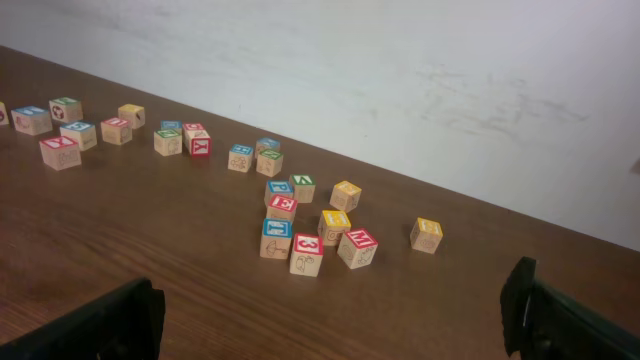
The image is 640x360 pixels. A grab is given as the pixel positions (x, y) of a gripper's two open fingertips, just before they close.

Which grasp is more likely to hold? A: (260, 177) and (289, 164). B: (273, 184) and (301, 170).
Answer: A

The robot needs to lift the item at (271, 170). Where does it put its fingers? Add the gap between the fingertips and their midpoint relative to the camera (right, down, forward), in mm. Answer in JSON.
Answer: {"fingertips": [[252, 157], [293, 173]], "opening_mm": 77, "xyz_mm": [-72, -22, 528]}

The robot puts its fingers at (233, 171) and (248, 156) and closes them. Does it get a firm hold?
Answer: Yes

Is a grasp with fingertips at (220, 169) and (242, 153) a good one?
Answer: Yes

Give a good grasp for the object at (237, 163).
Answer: [[222, 160], [254, 171]]

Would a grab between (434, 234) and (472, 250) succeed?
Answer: No

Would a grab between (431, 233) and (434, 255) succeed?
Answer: Yes

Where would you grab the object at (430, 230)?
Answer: [[404, 231], [441, 250]]

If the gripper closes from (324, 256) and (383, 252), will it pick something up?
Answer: Yes

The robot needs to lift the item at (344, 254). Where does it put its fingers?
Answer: [[329, 261], [379, 249]]

